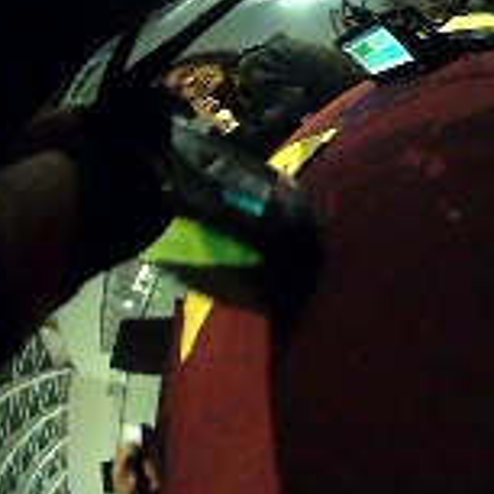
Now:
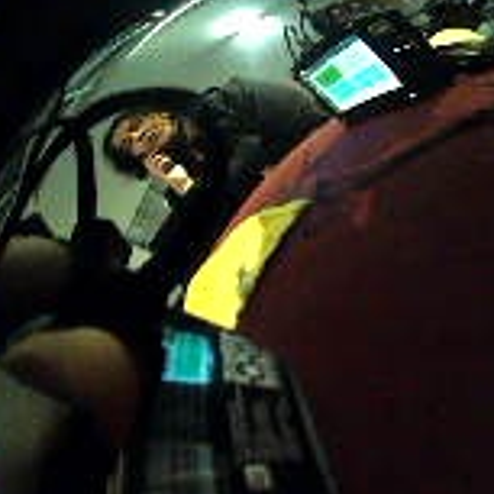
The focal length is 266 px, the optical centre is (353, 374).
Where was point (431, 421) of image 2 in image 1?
[379, 181]
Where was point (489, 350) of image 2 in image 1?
[407, 154]
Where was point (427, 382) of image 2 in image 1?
[381, 171]
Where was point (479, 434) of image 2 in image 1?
[397, 177]
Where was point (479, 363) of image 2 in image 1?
[402, 158]
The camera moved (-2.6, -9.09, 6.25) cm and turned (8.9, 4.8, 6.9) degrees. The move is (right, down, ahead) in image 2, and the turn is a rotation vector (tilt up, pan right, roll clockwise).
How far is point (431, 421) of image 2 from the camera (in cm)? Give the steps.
Match in image 1: (379, 181)
Lens distortion: too large to triangulate
Depth ≈ 6.1 cm
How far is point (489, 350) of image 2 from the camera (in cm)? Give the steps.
Match in image 1: (407, 154)
Lens distortion: too large to triangulate
Depth ≈ 5.6 cm
